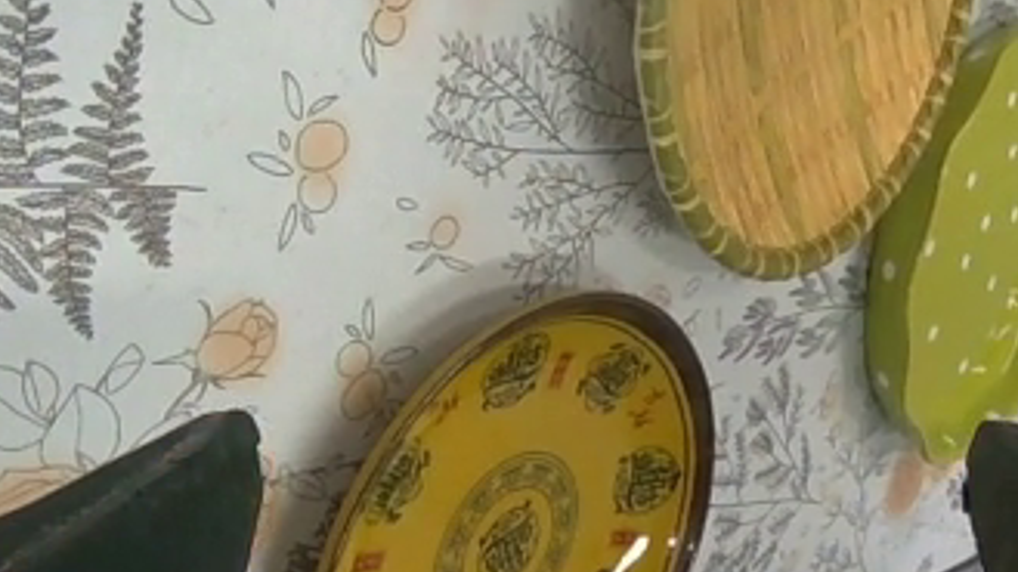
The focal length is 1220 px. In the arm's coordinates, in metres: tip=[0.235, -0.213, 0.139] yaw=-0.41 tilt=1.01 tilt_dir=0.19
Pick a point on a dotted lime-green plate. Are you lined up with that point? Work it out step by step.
Dotted lime-green plate: pixel (988, 236)
Going straight down, the gripper lands at: (85, 248)
Gap right in the image ~ 0.386 m
Gap up in the image ~ -0.095 m
Image right, in the arm's axes = (cos(yaw), sin(yaw)) = (cos(-0.41), sin(-0.41)) = (0.917, -0.399)
Image up, in the arm's axes = (-sin(yaw), cos(yaw)) = (0.399, 0.917)
Move = gap right * image right + gap up * image up = 0.386 * (0.917, -0.399) + (-0.095) * (0.399, 0.917) = (0.316, -0.241) m
New position = tip + move = (0.235, -0.213) + (0.316, -0.241) = (0.551, -0.454) m
Length of the move = sqrt(0.316**2 + (-0.241)**2) = 0.397 m
Lined up (within 0.02 m)? 0.397 >= 0.02, so no
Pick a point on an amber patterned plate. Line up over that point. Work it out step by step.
Amber patterned plate: pixel (518, 524)
Going straight down, the gripper lands at: (85, 248)
Gap right in the image ~ 0.105 m
Gap up in the image ~ -0.107 m
Image right, in the arm's axes = (cos(yaw), sin(yaw)) = (cos(-0.41), sin(-0.41)) = (0.917, -0.399)
Image up, in the arm's axes = (-sin(yaw), cos(yaw)) = (0.399, 0.917)
Move = gap right * image right + gap up * image up = 0.105 * (0.917, -0.399) + (-0.107) * (0.399, 0.917) = (0.054, -0.140) m
New position = tip + move = (0.235, -0.213) + (0.054, -0.140) = (0.289, -0.353) m
Length of the move = sqrt(0.054**2 + (-0.140)**2) = 0.150 m
Already lined up (within 0.02 m)? 0.150 >= 0.02, so no
